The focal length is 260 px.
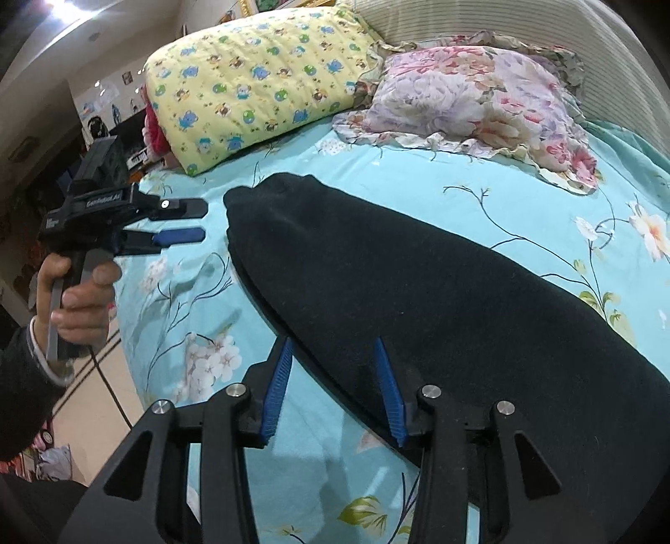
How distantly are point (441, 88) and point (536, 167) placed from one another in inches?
7.70

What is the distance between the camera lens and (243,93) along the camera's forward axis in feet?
1.193

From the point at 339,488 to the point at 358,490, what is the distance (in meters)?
0.011

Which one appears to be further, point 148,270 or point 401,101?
point 401,101

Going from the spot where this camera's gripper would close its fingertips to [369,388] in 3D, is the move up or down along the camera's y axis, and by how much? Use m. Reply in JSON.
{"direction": "down", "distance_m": 0.028}

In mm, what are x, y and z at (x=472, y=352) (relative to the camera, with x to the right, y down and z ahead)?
(83, 45, 133)

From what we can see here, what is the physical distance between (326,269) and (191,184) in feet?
1.116

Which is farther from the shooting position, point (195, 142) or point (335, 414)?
point (195, 142)

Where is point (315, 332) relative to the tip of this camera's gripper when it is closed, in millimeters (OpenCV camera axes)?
(-13, 1, 43)

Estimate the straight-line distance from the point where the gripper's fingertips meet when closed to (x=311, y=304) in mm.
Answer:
62

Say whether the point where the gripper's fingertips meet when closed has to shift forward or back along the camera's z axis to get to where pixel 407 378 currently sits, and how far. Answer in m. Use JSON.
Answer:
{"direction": "back", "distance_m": 0.042}

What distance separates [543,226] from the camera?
19.9 centimetres

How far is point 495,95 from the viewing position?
25.5cm

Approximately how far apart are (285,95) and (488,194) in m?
0.389

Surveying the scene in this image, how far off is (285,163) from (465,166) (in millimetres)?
286

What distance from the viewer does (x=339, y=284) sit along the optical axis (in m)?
0.192

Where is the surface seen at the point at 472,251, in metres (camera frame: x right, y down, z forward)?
(0.102, -0.019, 0.169)

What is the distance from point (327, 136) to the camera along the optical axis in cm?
41.5

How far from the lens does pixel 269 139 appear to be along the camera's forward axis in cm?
48.3

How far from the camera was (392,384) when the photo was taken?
87 millimetres

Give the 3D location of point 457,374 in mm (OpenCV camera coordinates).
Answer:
(71, 56, 128)

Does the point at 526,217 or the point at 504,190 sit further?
the point at 504,190

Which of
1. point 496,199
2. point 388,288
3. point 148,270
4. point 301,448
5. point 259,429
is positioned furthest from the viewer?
point 148,270

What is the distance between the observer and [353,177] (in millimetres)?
332

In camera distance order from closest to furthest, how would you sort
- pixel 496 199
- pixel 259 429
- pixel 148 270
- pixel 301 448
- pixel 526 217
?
pixel 259 429, pixel 301 448, pixel 526 217, pixel 496 199, pixel 148 270

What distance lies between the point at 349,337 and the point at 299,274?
7.1 cm

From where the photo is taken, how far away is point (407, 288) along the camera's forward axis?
0.173m
